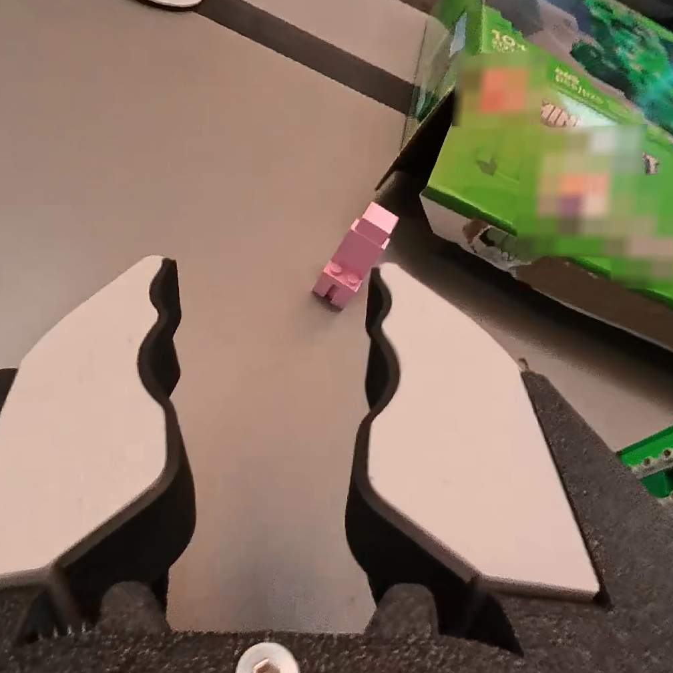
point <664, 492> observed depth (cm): 20.0
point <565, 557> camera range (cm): 6.9
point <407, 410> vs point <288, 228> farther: point <288, 228>
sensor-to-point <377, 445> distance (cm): 8.0
